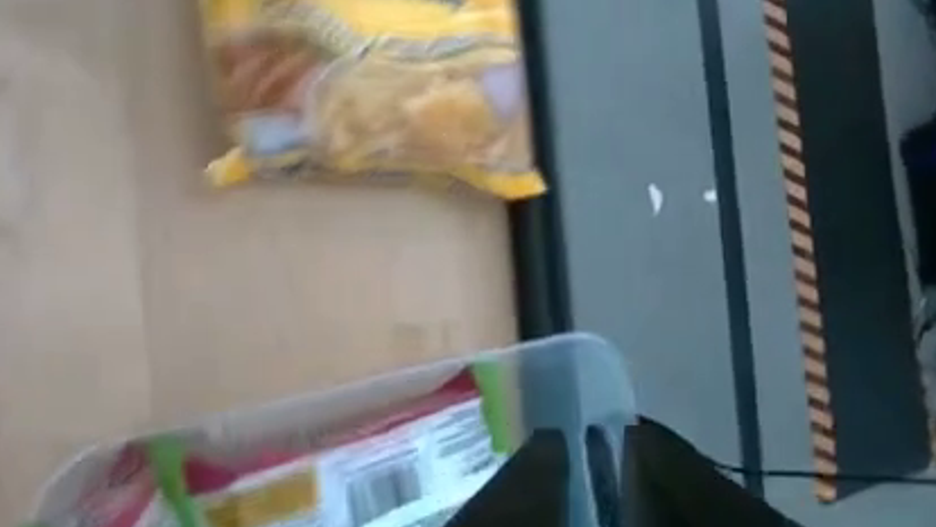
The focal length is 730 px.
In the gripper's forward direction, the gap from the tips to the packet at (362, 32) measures 201mm.
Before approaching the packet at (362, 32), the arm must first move 69mm to the left and 65mm up.
